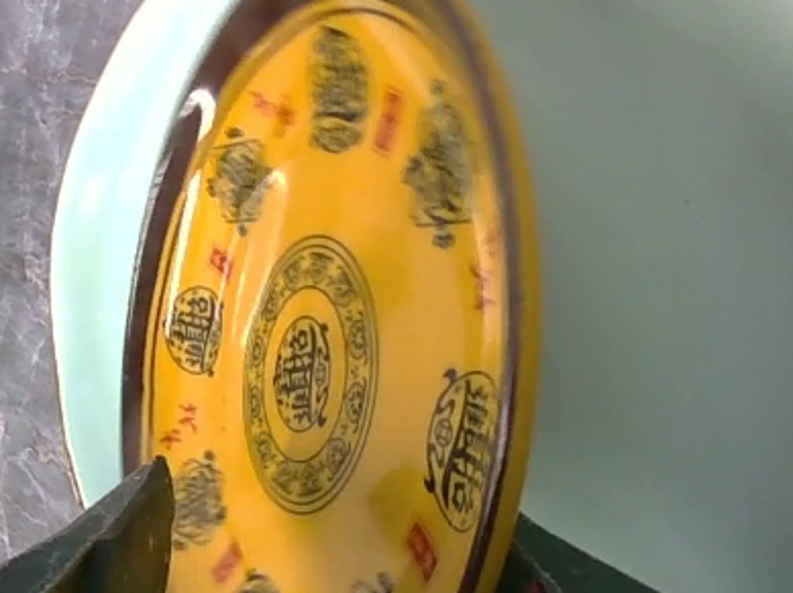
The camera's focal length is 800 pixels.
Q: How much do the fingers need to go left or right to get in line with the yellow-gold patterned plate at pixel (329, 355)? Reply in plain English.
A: Should be 0.2 inches right.
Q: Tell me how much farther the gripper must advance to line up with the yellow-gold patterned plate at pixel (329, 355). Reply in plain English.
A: 0.7 inches along the approach axis.
